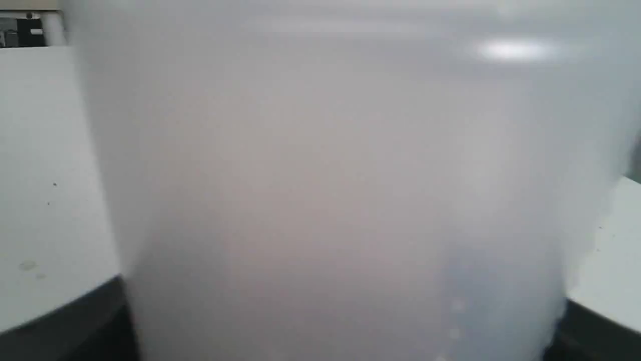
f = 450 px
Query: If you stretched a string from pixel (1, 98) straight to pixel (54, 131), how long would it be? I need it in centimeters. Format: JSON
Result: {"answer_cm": 10.7}
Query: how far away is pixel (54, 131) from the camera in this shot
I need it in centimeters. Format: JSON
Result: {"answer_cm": 38.3}
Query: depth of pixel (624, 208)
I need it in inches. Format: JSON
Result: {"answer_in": 14.1}
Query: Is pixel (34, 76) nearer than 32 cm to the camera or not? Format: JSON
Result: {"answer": false}
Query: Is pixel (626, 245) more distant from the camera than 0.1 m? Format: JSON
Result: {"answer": true}
